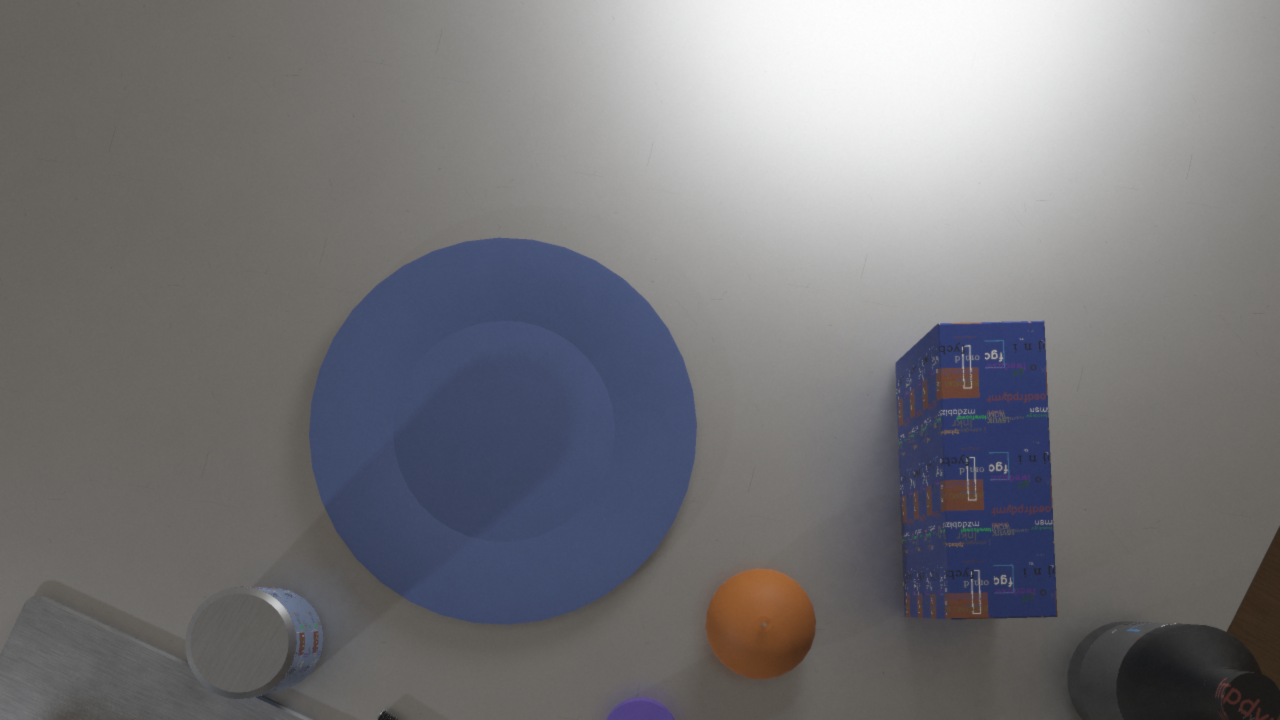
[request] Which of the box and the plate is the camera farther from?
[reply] The plate.
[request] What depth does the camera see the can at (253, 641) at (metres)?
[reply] 1.33 m.
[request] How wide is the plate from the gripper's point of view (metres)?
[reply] 0.25 m.
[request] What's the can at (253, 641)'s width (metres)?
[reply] 0.06 m.
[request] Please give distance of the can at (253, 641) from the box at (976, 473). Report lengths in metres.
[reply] 0.43 m.
